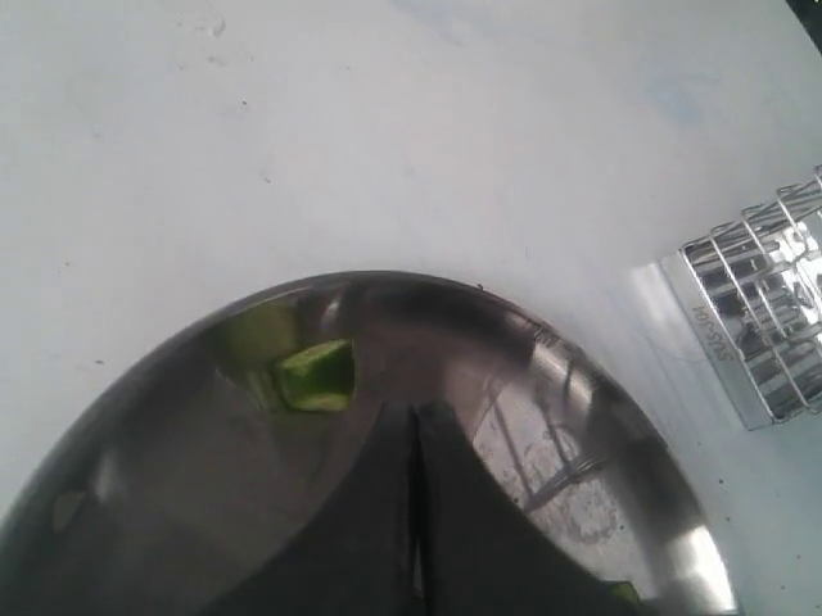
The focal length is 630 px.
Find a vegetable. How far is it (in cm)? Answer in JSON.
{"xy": [317, 375], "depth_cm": 22.6}
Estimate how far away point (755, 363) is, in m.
0.34
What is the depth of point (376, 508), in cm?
7.9
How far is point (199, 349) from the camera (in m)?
0.21
